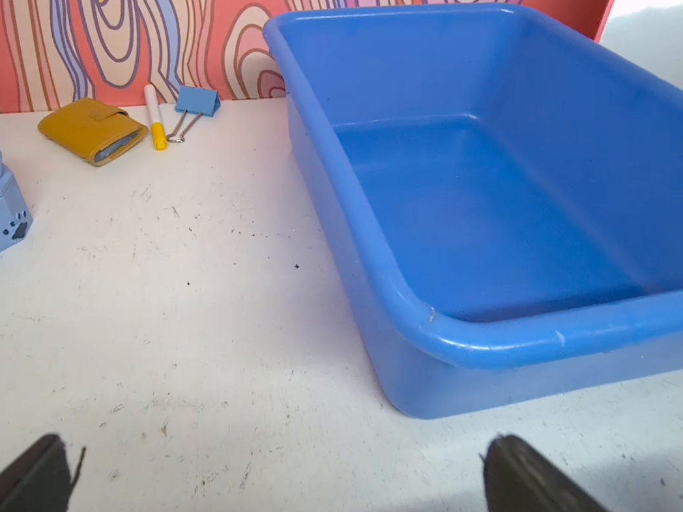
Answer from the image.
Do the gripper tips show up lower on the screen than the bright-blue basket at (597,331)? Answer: yes
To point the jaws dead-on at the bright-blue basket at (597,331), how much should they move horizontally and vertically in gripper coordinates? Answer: 13.5 cm to the right, 3.7 cm down
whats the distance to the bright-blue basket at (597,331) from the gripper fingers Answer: approx. 16.1 cm
